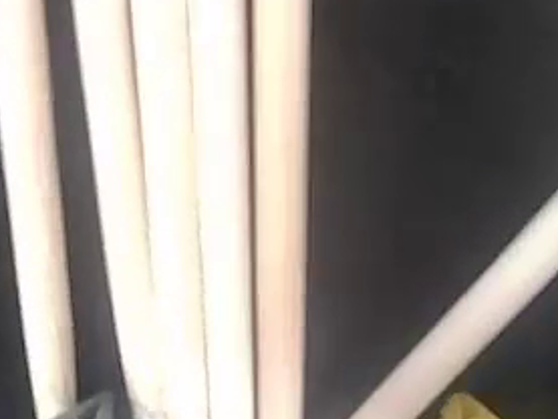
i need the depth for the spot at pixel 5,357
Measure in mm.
118
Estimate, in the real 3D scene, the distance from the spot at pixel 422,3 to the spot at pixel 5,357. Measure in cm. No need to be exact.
7
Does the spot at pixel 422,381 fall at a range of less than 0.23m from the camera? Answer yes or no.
Yes.
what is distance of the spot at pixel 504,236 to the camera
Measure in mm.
114
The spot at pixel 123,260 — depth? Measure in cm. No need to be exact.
11
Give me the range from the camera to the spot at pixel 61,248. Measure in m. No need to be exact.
0.11
